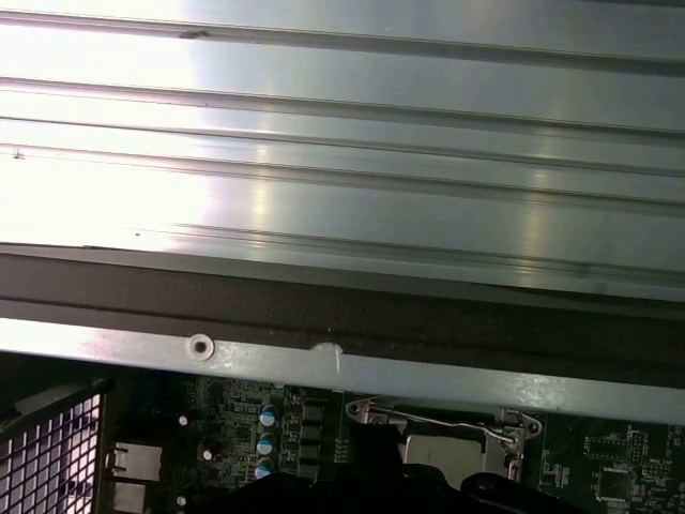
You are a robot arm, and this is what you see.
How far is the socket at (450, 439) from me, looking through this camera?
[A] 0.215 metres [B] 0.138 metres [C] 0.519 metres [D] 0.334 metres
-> A
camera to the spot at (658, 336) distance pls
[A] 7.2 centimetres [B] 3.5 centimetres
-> A
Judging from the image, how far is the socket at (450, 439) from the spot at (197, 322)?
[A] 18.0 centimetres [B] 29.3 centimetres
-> A
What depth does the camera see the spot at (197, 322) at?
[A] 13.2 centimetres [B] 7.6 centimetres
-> B
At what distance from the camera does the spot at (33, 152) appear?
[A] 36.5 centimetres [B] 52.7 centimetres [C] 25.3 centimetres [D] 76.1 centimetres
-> C
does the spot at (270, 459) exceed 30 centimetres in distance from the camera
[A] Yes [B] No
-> B
